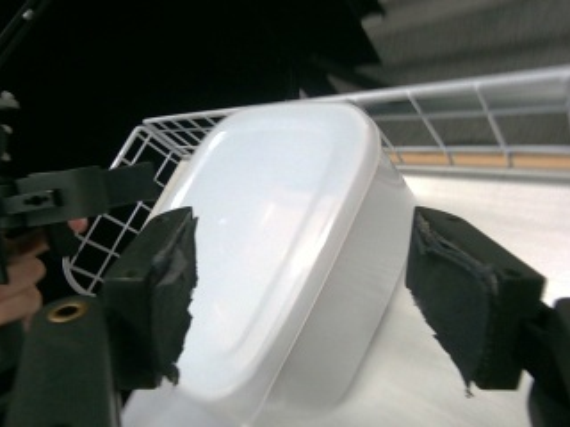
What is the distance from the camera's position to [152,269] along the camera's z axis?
76 millimetres

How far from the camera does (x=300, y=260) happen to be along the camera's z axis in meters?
0.268

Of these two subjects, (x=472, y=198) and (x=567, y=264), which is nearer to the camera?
(x=567, y=264)

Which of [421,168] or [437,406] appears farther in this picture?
[421,168]

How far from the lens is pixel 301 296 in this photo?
26.0 centimetres

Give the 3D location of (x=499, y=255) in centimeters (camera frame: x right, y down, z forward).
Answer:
(4.3, 0.8, 7.9)

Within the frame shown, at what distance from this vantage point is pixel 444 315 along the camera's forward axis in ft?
0.288

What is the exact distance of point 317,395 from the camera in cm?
34.0

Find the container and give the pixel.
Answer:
(285, 241)

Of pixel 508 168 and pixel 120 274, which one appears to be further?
pixel 508 168

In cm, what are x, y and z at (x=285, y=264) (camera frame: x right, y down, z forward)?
(0.0, 3.6, 27.4)

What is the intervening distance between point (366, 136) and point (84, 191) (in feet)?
0.634

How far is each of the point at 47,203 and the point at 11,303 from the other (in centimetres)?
7.9

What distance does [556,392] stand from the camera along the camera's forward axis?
65 mm

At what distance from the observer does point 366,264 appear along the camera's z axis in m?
0.336

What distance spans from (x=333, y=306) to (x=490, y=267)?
0.252 m

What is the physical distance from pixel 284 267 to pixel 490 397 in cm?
18.3

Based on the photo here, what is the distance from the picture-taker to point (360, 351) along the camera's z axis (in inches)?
14.27
